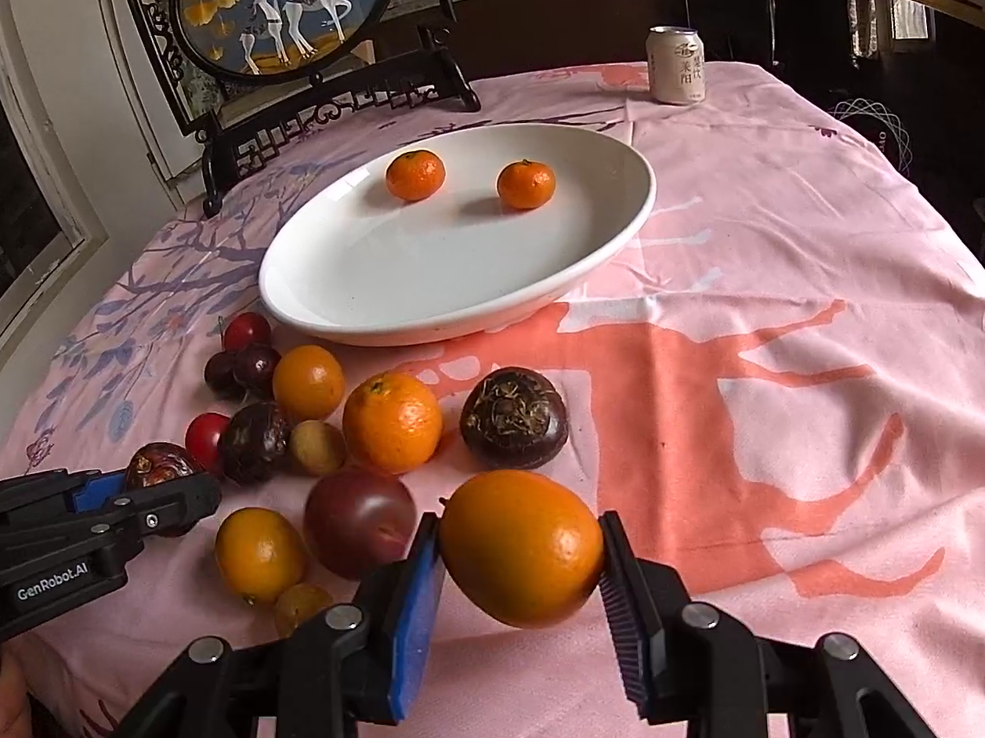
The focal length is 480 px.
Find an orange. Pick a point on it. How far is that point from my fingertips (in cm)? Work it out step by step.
Where the fingertips would meet: pixel (527, 537), depth ≈ 12.9 cm
Orange: pixel (519, 541), depth ≈ 9.9 cm
Ahead = object depth - fingertip depth = 9.9 - 12.9 = -3.0 cm
Right of the fingertips ≈ -0.2 cm
Down from the fingertips ≈ -0.8 cm
Distance = √(ahead² + right² + down²) = √((-3.0)² + (-0.2)² + (-0.8)²) = 3.1 cm
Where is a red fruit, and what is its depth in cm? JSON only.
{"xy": [206, 428], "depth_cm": 19.4}
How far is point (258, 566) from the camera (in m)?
0.143
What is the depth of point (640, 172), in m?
0.261
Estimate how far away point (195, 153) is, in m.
1.171
